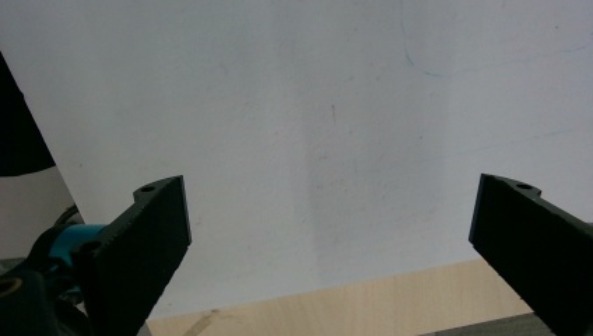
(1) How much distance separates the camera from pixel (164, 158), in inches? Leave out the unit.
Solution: 10.3
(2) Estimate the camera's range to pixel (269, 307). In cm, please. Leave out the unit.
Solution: 35.0
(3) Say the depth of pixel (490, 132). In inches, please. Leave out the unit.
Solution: 10.8
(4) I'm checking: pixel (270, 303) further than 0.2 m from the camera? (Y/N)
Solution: Y
